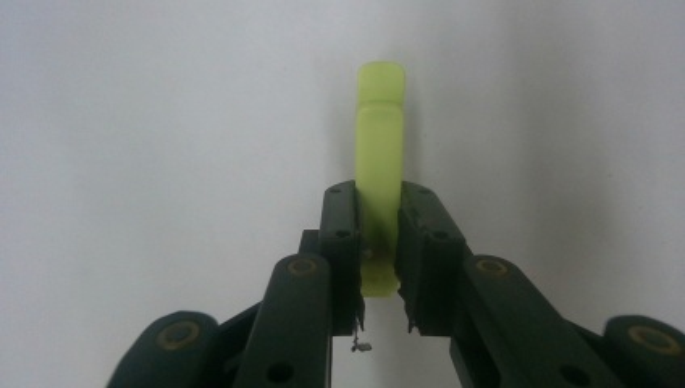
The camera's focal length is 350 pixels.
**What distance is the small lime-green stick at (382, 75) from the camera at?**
about 83 mm

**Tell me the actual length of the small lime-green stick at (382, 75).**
about 59 mm

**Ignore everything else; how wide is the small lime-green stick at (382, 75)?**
about 11 mm

